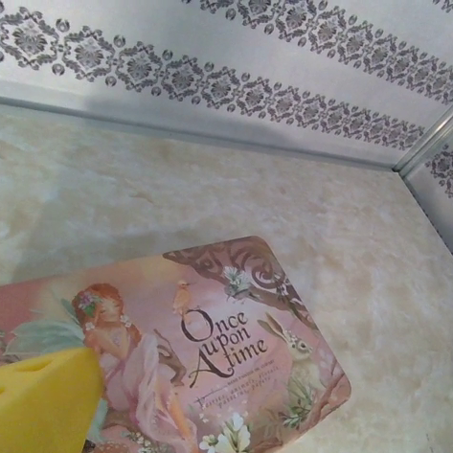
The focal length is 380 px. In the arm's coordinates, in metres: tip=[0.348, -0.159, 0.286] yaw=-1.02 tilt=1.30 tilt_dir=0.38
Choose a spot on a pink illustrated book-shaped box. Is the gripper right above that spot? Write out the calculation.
Pink illustrated book-shaped box: pixel (223, 326)
Where the gripper would land: below the picture
Offset right in the picture ≈ 0.046 m
Offset up in the picture ≈ 0.123 m
Picture right, in the arm's axes = (cos(yaw), sin(yaw)) = (cos(-1.02), sin(-1.02)) = (0.523, -0.852)
Picture up, in the arm's axes = (-sin(yaw), cos(yaw)) = (0.852, 0.523)
Move = offset right · picture right + offset up · picture up = 0.046 · (0.523, -0.852) + 0.123 · (0.852, 0.523) = (0.129, 0.025) m
New position = tip + move = (0.348, -0.159) + (0.129, 0.025) = (0.477, -0.134) m
Distance to move = √(0.129² + 0.025²) = 0.131 m
Lined up (within 0.02 m)? 0.131 ≥ 0.02, so no
